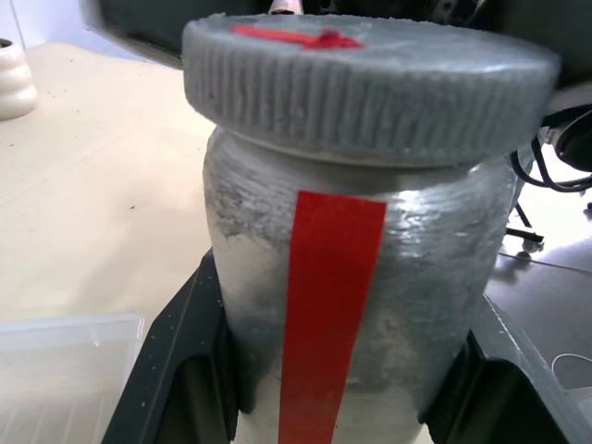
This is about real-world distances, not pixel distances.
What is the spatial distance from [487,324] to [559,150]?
28.6cm

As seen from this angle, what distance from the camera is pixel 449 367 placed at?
6.3cm

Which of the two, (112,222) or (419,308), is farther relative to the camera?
(112,222)

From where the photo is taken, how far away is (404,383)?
0.193 ft

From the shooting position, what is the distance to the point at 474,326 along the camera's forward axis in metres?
0.06

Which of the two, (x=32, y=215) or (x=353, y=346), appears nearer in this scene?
(x=353, y=346)

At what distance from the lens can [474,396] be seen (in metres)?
0.06

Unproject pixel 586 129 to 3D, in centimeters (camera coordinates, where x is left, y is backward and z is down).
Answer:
(-21.0, -25.9, -6.9)

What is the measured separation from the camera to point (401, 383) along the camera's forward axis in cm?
5.9

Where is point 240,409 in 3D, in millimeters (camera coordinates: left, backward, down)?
(11, -72, 37)

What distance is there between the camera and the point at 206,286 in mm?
70

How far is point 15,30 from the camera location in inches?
21.02

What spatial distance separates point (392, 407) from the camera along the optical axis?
0.202 ft

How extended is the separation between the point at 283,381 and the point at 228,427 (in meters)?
0.02

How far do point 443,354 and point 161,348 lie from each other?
4.6 cm
